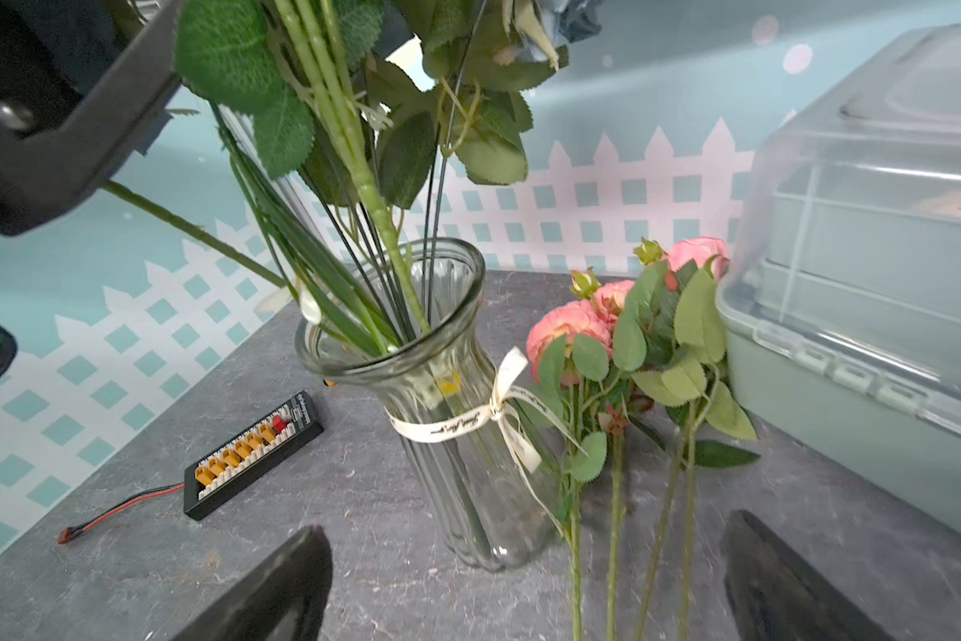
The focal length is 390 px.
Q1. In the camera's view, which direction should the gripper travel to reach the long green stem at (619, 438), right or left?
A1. right

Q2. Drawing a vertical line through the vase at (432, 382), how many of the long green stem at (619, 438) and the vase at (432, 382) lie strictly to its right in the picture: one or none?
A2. one

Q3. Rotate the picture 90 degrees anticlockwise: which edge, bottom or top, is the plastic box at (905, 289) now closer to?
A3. top

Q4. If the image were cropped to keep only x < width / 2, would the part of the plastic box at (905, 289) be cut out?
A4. yes

